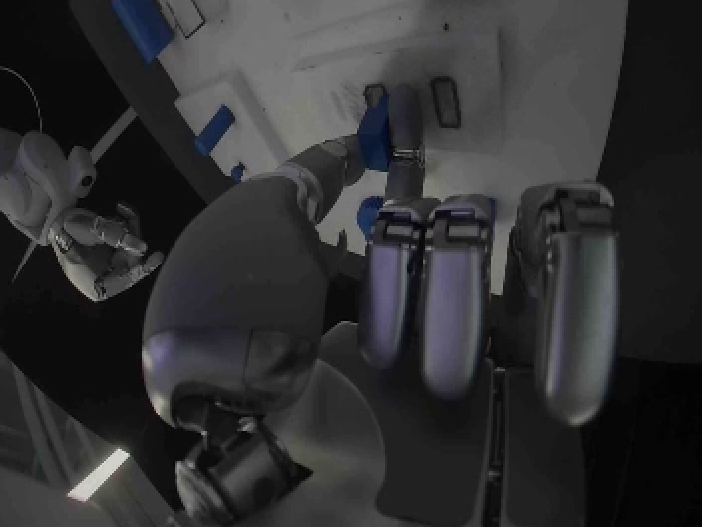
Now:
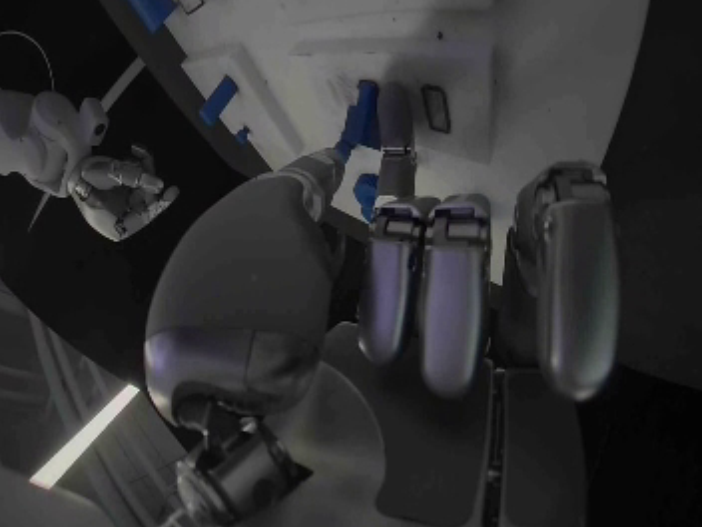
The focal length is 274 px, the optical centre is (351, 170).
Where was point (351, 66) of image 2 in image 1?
[357, 72]
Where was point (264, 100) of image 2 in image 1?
[262, 129]
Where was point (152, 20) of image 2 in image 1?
[148, 49]
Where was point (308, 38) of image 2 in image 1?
[310, 53]
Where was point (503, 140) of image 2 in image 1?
[511, 129]
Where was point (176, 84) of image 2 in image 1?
[167, 128]
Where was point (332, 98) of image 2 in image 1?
[335, 112]
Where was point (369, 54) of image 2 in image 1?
[376, 55]
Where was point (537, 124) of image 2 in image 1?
[544, 104]
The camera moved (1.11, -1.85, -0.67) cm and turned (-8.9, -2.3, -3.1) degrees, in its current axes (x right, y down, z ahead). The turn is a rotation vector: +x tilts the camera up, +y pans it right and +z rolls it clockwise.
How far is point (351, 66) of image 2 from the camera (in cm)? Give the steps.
Match in image 1: (357, 72)
Lens distortion: too large to triangulate
Depth by eye ≈ 13.5 cm
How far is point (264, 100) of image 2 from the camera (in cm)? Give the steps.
Match in image 1: (262, 129)
Lens distortion: too large to triangulate
Depth by eye ≈ 22.7 cm
